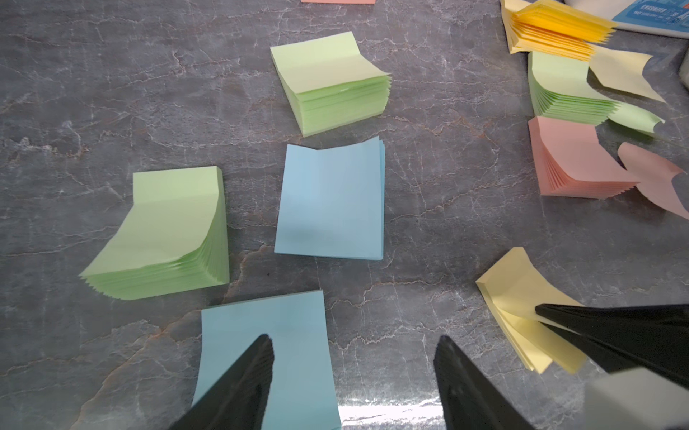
Prompt: Guess how far point (632, 17) is from the lens. I need it in metres.
Response: approx. 0.306 m

Prompt: what is distance of point (515, 316) to the camera
I need it in metres.
Response: approx. 0.180 m

Prompt: Camera distance of point (582, 277)? I need it in metres.
Response: approx. 0.224 m

